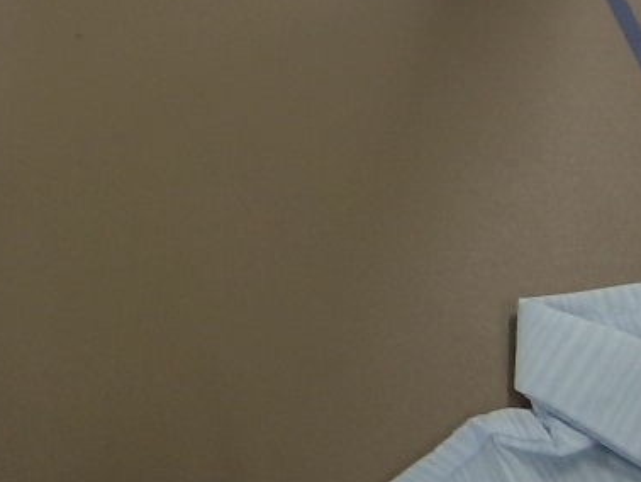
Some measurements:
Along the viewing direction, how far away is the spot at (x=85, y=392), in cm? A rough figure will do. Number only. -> 30
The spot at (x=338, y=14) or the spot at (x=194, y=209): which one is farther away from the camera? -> spot at (x=338, y=14)
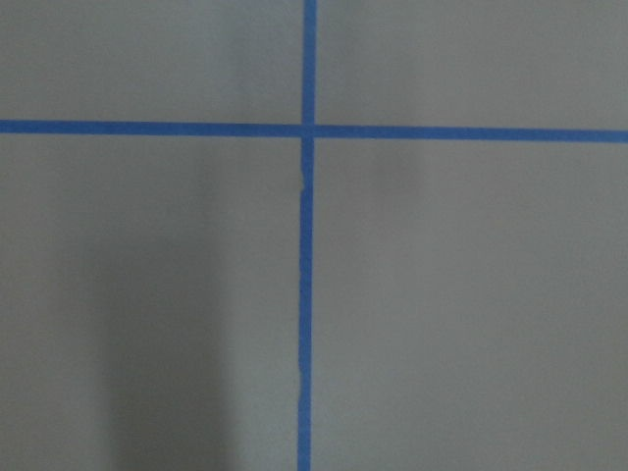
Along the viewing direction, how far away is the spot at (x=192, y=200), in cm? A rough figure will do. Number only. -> 34
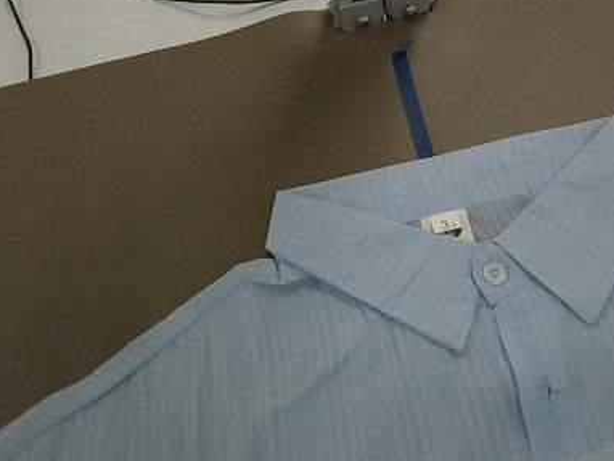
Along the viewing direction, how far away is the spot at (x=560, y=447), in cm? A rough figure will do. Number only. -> 34
